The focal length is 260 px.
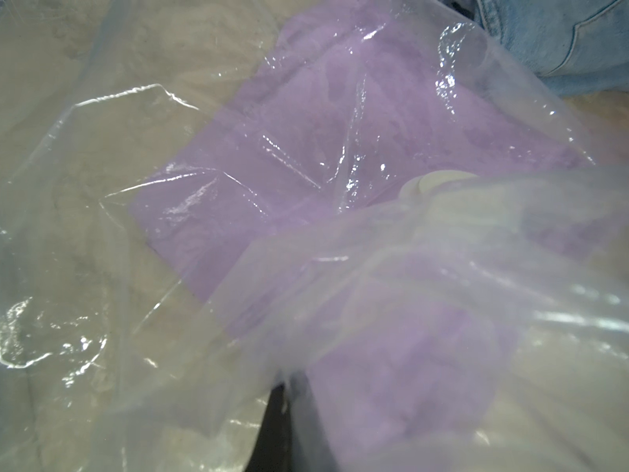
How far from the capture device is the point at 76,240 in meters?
0.18

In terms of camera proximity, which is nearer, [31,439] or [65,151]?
[31,439]

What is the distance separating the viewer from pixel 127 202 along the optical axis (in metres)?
0.19

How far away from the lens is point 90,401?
161 millimetres

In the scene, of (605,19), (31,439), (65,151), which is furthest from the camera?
(605,19)

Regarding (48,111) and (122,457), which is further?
(48,111)

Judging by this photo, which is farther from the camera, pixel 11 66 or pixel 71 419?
pixel 11 66

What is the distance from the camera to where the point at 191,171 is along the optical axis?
199 mm

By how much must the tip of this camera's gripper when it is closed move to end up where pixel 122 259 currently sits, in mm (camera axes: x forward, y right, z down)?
(84, -132, -33)

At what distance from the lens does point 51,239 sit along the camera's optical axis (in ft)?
0.57

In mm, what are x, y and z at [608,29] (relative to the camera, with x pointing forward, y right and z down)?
(230, 241, -159)

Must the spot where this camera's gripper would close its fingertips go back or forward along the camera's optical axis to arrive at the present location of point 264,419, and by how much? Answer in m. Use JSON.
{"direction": "back", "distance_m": 0.021}

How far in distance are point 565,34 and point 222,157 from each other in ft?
0.93

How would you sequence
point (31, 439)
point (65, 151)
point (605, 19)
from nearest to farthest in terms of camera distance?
point (31, 439)
point (65, 151)
point (605, 19)

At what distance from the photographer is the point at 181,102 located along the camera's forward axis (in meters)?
0.21

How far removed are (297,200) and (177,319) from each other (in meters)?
0.12

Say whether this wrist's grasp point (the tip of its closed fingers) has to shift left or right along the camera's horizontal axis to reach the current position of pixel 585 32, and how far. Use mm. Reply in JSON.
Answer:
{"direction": "right", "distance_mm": 221}

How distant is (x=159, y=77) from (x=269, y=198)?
0.457 feet

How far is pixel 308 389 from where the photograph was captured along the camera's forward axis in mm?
185

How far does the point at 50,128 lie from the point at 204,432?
9.49 inches

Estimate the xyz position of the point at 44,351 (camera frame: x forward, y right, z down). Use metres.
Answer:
(0.161, -0.177, 0.071)

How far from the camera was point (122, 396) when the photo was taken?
0.16 m

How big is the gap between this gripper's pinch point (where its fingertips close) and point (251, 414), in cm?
10.8

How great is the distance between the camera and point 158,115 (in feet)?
0.68

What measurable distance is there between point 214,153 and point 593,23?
32.1cm

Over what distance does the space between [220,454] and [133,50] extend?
303mm

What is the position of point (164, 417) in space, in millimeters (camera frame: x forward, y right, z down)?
(167, -98, 110)
